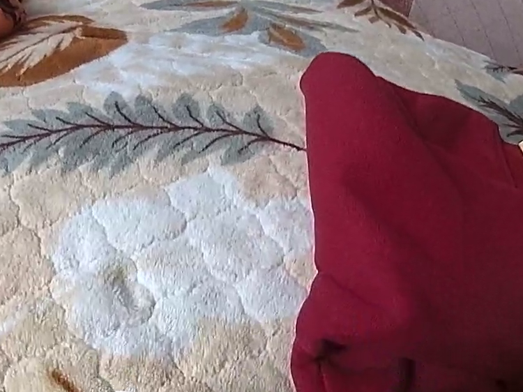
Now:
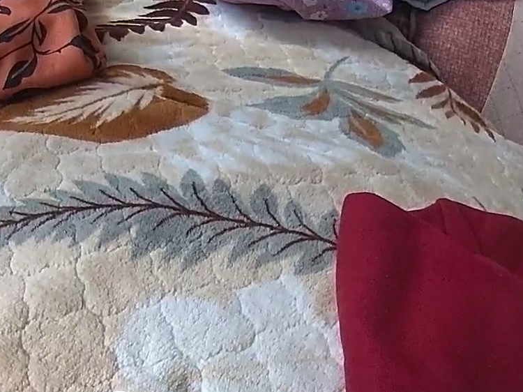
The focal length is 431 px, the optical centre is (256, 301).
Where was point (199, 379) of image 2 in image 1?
[134, 270]
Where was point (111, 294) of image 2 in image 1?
[44, 208]
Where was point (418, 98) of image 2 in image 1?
[339, 7]
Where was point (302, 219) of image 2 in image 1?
[226, 118]
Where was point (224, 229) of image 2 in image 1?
[149, 136]
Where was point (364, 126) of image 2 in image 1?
[284, 35]
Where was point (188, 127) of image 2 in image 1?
[108, 57]
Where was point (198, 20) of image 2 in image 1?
out of view
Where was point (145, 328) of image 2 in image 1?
[78, 232]
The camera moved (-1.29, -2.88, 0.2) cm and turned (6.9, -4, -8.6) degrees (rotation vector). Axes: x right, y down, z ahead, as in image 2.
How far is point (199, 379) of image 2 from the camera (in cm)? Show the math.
In image 1: (134, 270)
Lens distortion: small
Without the rotation = (134, 270) rotated by (-6.9, 4, 8.6) degrees = (168, 307)
Disparity in y = 307 − 379 = -72 px
Pixels from centre = 307 − 301 = 6 px
Depth = (focal length × move down − pixels from centre × move ahead) ÷ disparity = (431 × (-2.88) − 6 × 0.2) ÷ (-72) = (-1241.28 − 1.2) ÷ (-72) = -1242.48 ÷ (-72) = 17.3 cm
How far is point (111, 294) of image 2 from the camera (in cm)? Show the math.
In image 1: (44, 208)
Lens distortion: too large to triangulate
Estimated depth ≈ 18.0 cm
